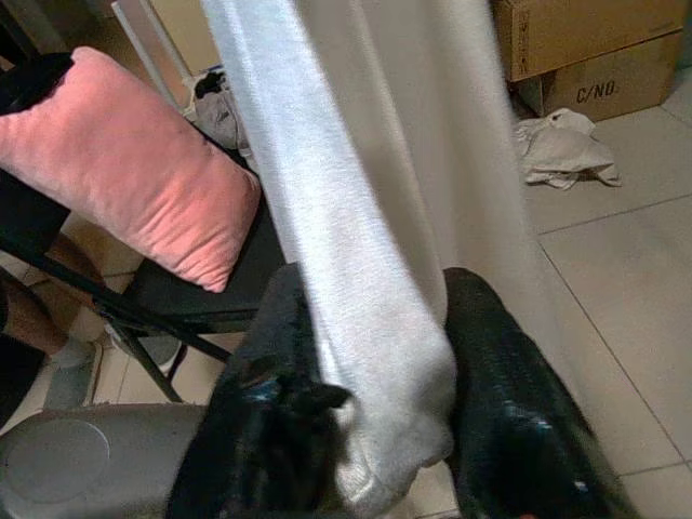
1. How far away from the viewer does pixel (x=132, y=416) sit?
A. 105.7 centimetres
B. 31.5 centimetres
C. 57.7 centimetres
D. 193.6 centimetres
B
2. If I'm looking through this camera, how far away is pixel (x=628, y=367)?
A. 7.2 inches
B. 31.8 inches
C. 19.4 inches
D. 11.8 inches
B
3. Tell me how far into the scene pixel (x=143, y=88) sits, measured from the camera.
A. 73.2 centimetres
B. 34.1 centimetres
A
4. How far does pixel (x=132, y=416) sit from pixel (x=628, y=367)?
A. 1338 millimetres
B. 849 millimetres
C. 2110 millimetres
B
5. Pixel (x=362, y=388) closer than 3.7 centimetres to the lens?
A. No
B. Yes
A
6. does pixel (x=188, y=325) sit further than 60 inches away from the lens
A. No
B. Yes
A
